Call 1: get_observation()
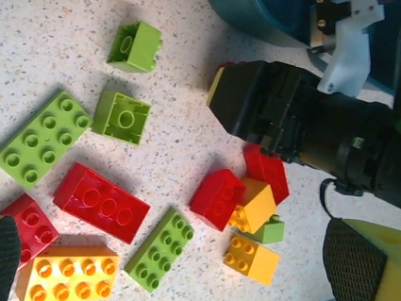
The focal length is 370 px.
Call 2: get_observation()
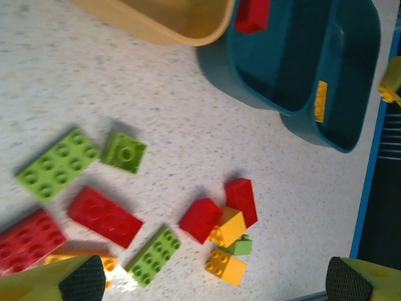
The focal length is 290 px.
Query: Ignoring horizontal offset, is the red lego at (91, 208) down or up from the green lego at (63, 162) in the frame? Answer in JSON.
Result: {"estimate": "down"}
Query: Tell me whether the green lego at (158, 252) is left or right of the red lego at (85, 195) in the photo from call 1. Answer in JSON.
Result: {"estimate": "right"}
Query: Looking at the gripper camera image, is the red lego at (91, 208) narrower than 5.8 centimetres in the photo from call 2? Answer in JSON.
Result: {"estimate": true}
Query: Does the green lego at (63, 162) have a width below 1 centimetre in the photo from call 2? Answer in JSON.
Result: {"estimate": false}
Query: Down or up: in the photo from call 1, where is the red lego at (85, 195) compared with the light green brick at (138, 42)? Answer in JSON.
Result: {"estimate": "down"}
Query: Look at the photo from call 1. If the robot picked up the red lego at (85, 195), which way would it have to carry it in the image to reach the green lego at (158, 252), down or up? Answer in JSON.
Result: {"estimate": "down"}
